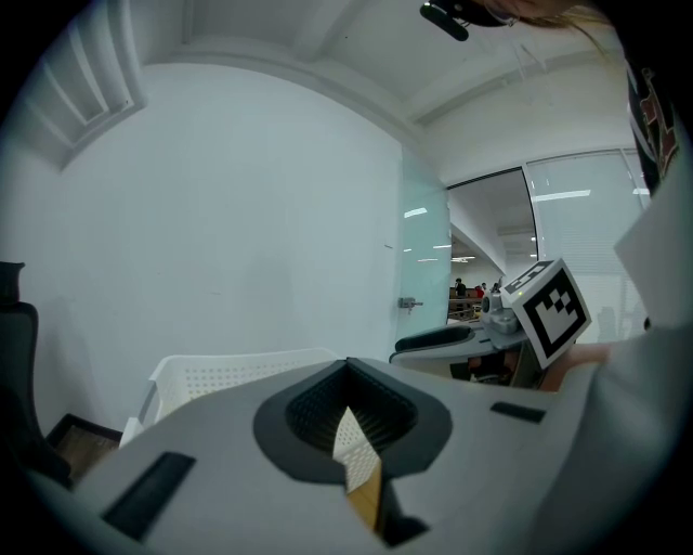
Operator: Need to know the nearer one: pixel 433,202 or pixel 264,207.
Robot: pixel 264,207
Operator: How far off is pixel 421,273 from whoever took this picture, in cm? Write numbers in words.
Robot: one hundred fifty-three centimetres
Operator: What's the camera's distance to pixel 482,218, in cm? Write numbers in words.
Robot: three hundred six centimetres
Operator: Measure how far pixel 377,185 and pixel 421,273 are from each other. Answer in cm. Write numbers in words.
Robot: ninety-two centimetres
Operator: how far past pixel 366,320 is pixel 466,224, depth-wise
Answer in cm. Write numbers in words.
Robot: one hundred fifty-three centimetres
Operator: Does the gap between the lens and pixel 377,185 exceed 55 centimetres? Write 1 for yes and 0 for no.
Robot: 1
